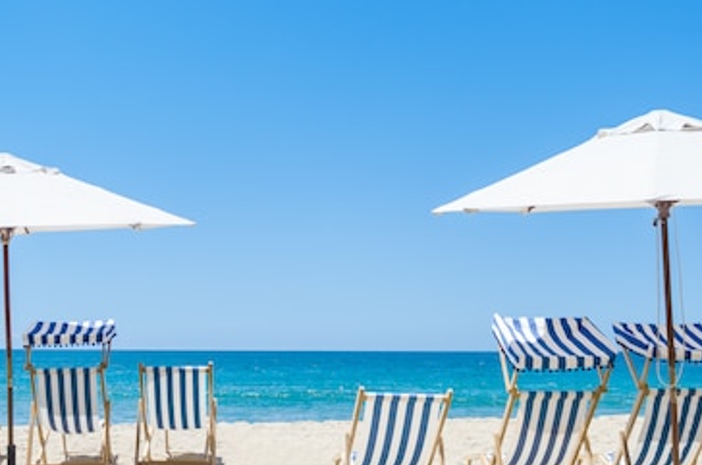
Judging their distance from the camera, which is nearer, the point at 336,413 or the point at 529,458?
the point at 529,458

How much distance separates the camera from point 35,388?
6388 mm

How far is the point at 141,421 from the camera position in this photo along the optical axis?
697 centimetres

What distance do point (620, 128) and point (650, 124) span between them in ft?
0.53

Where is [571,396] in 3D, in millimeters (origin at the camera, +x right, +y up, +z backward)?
(1225, -906, -5128)

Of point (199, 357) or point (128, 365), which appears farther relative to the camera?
point (199, 357)

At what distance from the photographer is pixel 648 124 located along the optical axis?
4.62 meters

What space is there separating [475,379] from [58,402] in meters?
28.1

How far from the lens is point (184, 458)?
6774 mm

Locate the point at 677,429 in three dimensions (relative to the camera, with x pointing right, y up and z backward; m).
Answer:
(1.65, -0.99, -4.69)

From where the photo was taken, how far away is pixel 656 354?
5.21m

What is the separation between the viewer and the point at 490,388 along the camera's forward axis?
27.4m

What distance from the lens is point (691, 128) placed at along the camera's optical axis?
457 centimetres

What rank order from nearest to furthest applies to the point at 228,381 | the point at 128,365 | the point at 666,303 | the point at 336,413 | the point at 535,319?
the point at 666,303
the point at 535,319
the point at 336,413
the point at 228,381
the point at 128,365

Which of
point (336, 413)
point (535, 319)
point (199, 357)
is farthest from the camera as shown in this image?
point (199, 357)

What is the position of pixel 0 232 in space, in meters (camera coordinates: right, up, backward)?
(-2.24, 0.00, -5.84)

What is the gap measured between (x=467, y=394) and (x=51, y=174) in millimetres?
20170

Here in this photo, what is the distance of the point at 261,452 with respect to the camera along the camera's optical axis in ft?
25.3

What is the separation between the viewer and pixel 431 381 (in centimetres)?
3549

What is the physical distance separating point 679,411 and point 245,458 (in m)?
3.60

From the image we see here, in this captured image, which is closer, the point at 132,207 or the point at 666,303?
the point at 666,303

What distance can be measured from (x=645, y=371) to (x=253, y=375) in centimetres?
3256

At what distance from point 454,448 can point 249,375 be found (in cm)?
2950
